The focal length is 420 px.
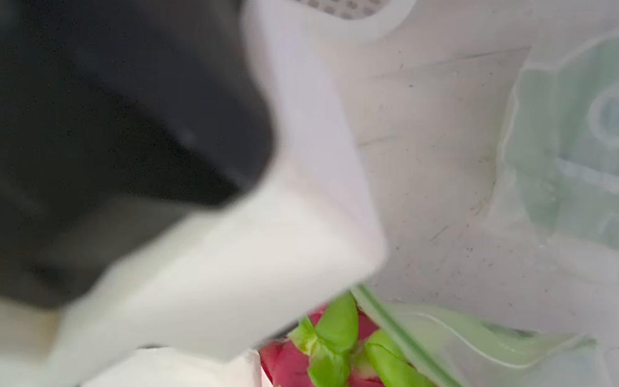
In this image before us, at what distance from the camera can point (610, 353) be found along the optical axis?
0.315m

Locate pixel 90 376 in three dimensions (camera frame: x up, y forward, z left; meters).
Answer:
(-0.020, 0.044, 0.025)

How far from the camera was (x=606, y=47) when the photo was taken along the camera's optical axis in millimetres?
337

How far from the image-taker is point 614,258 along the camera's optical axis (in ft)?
1.054

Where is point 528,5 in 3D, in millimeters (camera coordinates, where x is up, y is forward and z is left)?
(129, 351, -162)

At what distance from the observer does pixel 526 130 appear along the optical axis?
0.343 m

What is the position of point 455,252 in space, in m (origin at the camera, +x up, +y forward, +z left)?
(-0.046, 0.345, -0.114)

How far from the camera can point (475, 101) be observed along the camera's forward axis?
353mm

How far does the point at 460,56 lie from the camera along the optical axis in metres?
0.359

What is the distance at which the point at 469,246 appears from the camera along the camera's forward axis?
13.50 inches

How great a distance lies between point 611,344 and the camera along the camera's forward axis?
0.316m

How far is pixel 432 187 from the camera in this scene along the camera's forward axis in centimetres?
35.3
